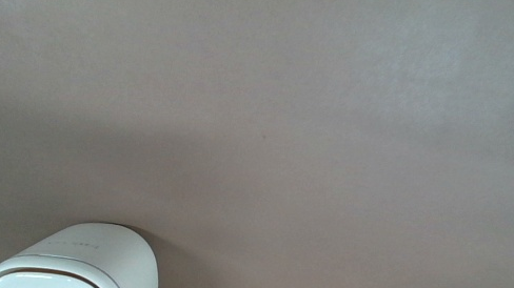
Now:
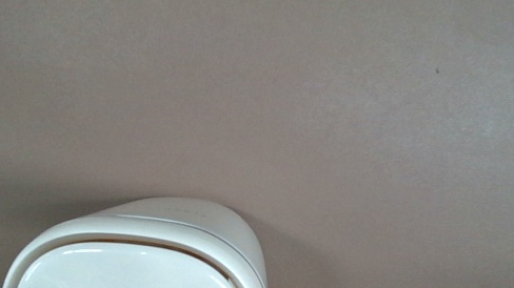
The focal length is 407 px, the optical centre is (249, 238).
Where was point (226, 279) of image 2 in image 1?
out of view
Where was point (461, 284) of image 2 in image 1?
[298, 280]
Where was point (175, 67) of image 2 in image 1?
[94, 136]
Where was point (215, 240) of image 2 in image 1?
[94, 270]
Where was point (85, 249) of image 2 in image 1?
[22, 277]
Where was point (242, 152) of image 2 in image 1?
[143, 192]
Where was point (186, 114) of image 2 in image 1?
[104, 166]
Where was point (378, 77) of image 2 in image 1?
[231, 143]
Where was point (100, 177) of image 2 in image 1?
[49, 207]
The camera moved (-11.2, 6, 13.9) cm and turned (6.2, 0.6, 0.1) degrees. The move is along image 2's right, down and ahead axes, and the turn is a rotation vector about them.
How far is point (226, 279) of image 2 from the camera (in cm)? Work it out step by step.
In image 1: out of view, so can't triangulate
Estimated depth ≈ 17.5 cm
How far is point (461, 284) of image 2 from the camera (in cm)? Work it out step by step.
In image 1: (298, 280)
Lens distortion: small
With the camera's turn undone = (298, 280) rotated by (-6.2, -0.6, -0.1) degrees = (295, 325)
Shift in x = 295 − 461 = -166 px
Pixels from centre = 295 − 249 = 46 px
Depth = (focal length × move right − pixels from centre × move ahead) / shift = (407 × (-11.2) − 46 × 13.9) / (-166) = (-4558.4 − 639.4) / (-166) = -5197.8 / (-166) = 31.3 cm
